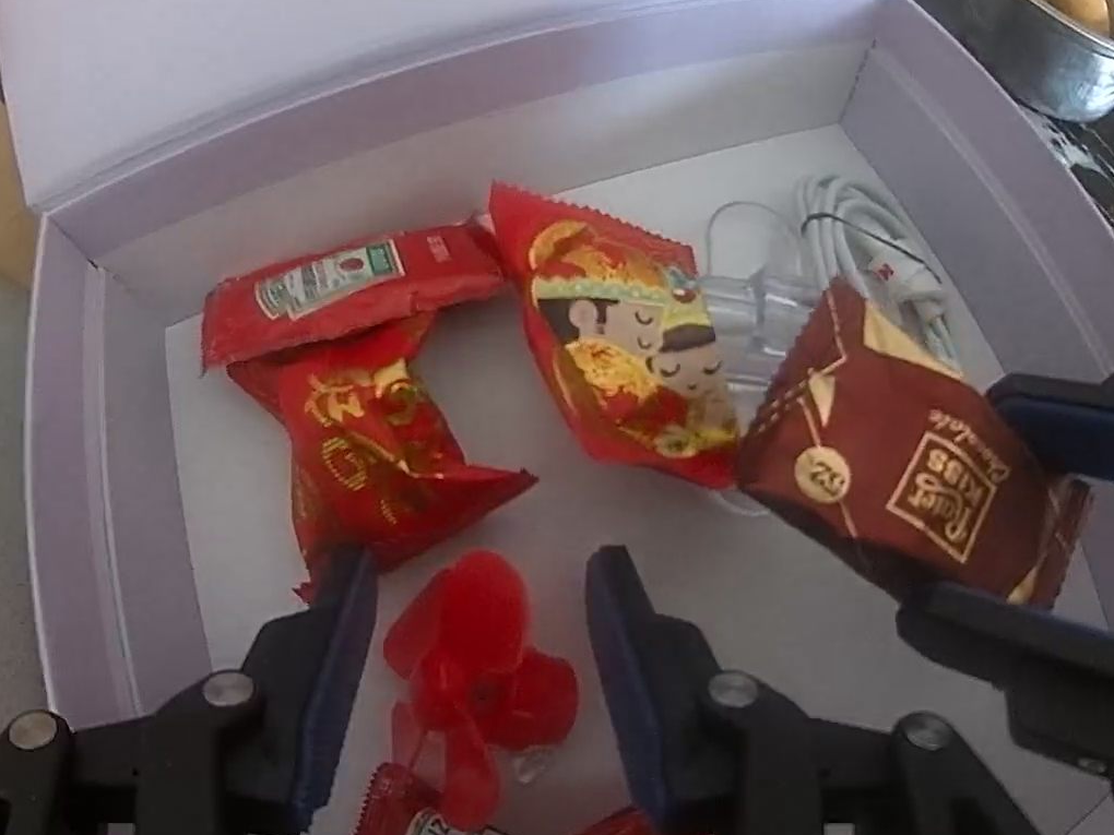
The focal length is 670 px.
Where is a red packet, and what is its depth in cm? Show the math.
Location: (624, 342)
Edges: (534, 357), (706, 308)
Span in the image = √((706 - 534)² + (357 - 308)²) = 179 px
Physical span ≈ 3.6 cm
Depth = focal length × physical span / span in the image = 670 × 3.6 / 179 = 13.5 cm
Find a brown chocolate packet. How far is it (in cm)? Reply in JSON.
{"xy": [873, 444], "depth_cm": 9.1}
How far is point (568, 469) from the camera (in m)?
0.145
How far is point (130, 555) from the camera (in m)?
0.120
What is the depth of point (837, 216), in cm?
13.5
